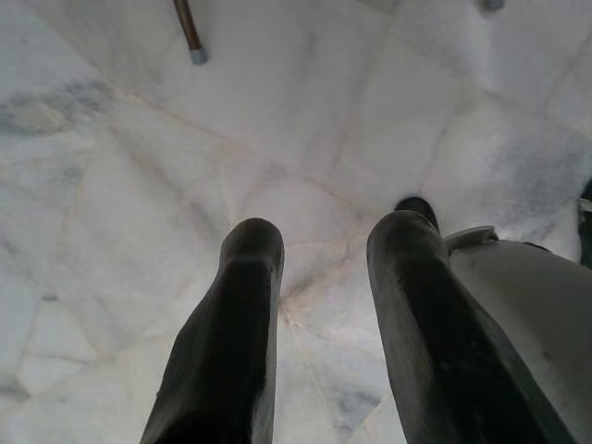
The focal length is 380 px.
Distance of the surface at (251, 89) from the lens? No need to be exact.
Answer: Its depth is about 60 cm.
Looking at this photo, what's the depth of the surface at (80, 149)? No need to be exact.
Answer: Looks like 65 cm.
Tell me the distance between the floor @ (112, 185) and the surface at (539, 123). No need to be exact.
Answer: Around 69 cm.
Next, the distance between the surface at (80, 149) and the surface at (251, 89). No need to be exact.
Answer: Around 32 cm, point to point.
Is the surface at (539, 123) further back in the scene than the surface at (118, 345)?
Answer: No
At what distance from the camera does the floor @ (112, 185) appear? No need to be exact.
Answer: I'd say 65 cm.
What's the as-the-crow-flies distance from the surface at (432, 163) to the surface at (233, 75)? No need to be exact.
Answer: About 34 cm.
Guess how far the surface at (31, 327) is from the lens. No need to be exact.
Answer: The camera is 72 cm from the surface at (31, 327).
